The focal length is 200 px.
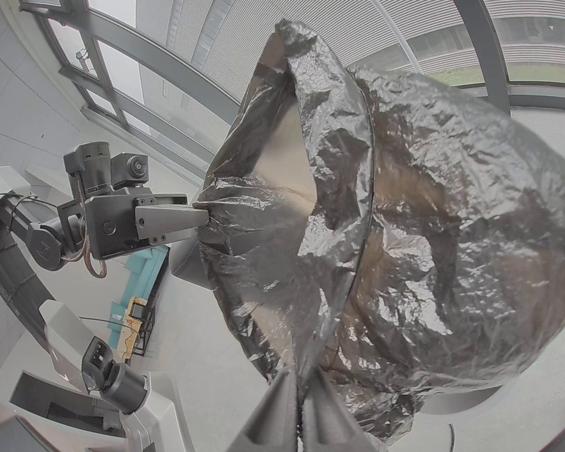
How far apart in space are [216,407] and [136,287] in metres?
3.293

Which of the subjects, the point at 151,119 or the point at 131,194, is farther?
the point at 151,119

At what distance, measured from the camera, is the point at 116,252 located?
14.3cm

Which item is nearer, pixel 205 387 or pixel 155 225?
pixel 155 225

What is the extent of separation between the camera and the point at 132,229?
154 millimetres

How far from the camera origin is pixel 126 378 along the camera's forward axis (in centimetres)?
25.4

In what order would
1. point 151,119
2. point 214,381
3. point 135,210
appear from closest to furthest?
point 135,210 < point 214,381 < point 151,119

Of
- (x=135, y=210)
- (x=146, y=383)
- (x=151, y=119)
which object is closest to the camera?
(x=135, y=210)

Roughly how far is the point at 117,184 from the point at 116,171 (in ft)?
0.039

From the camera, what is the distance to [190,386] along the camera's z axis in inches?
39.40

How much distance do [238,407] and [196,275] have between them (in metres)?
0.668

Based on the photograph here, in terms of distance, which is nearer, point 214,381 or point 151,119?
point 214,381

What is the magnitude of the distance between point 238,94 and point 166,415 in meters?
1.649

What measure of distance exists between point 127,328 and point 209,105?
2.971 metres

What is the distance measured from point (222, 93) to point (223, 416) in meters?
1.908

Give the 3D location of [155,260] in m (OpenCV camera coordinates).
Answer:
(-2.224, 0.548, 3.230)

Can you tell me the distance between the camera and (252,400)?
59.9 cm

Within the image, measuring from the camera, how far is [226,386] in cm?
74.9

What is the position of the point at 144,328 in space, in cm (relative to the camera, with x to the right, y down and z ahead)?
(-214.2, 147.7, 255.2)

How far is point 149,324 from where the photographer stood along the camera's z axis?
8.645ft

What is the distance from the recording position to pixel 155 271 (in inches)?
127.59

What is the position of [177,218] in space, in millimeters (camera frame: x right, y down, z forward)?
(-82, -8, 153)

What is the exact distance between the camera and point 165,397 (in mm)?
264
